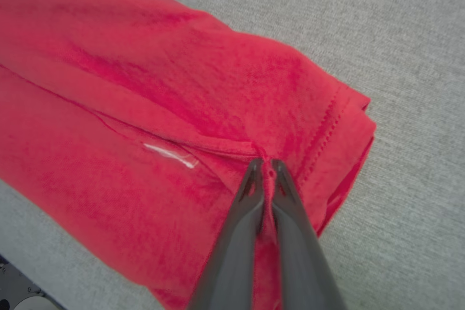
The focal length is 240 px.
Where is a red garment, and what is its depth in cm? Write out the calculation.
Location: (141, 115)
Endpoints: (56, 220), (195, 10)
Size in pixels = √((195 - 56)² + (220 - 10)²) = 252 px
Actual size ≈ 13.4 cm
Depth = focal length × actual size / size in pixels = 240 × 13.4 / 252 = 12.8 cm
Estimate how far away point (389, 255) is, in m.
0.108
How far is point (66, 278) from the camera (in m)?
0.135
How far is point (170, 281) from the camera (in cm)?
11.2
